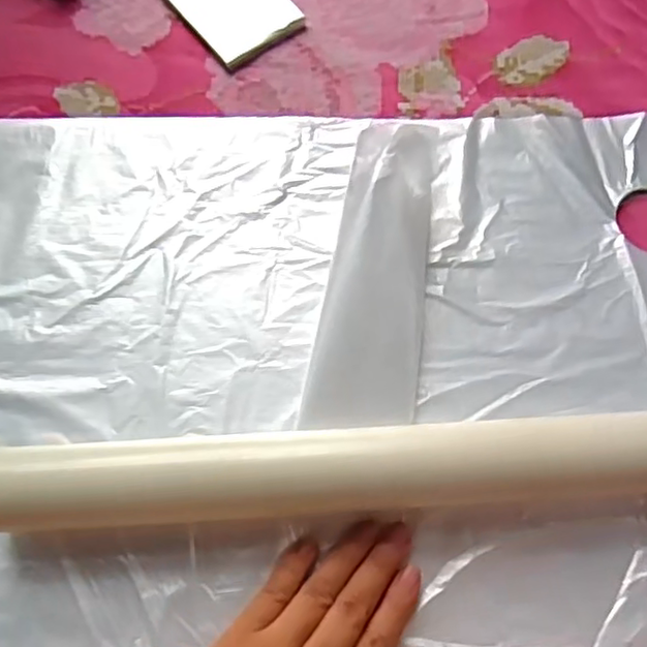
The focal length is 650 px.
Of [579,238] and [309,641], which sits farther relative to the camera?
[579,238]

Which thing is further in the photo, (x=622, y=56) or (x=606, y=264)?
(x=622, y=56)

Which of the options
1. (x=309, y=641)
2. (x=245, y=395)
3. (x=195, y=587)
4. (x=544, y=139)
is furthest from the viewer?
(x=544, y=139)

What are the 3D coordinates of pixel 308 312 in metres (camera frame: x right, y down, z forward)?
(-0.008, -0.006, 0.362)

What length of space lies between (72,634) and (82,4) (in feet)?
1.249

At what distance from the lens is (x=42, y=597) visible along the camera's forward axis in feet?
1.027

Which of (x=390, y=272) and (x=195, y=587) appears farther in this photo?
(x=390, y=272)

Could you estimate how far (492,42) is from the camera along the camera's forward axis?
1.408 ft

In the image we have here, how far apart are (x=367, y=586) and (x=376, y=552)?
0.016 m

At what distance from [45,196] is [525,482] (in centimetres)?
31.3

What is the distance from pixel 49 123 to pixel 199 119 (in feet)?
0.298

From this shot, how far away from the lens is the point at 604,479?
0.316m

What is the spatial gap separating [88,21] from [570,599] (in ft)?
1.461

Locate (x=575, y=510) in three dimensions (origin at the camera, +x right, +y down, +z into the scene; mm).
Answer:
(126, 94, 320)

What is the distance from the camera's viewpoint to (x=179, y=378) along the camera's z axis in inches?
13.86

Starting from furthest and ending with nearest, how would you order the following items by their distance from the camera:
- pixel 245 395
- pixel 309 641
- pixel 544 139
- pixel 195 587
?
pixel 544 139
pixel 245 395
pixel 195 587
pixel 309 641

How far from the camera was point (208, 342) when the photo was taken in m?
0.358

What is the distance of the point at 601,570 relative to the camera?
0.313m

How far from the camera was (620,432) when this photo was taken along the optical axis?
316 mm

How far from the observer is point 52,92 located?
1.369 ft

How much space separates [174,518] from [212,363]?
3.27 inches

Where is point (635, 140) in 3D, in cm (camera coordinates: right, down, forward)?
(18.9, -11.1, 39.5)

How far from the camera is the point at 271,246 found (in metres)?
0.377
